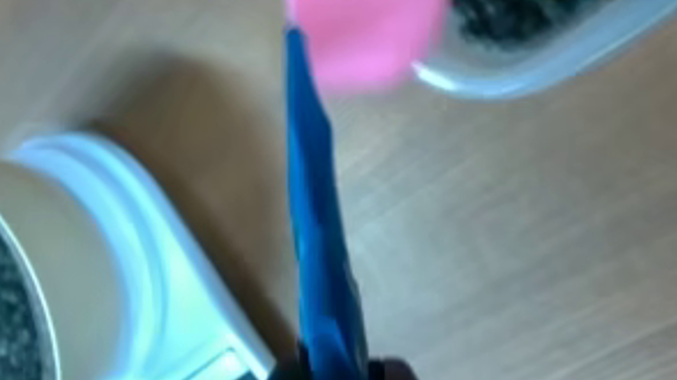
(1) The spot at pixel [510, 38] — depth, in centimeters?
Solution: 26.1 cm.
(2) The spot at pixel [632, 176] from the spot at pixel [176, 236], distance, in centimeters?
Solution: 21.9 cm.
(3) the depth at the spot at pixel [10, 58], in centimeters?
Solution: 44.1 cm.
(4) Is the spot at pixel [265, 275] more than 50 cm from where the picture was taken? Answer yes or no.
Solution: No.
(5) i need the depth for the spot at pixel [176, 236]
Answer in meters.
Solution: 0.383 m.
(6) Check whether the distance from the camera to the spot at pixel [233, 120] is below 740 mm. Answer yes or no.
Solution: Yes.
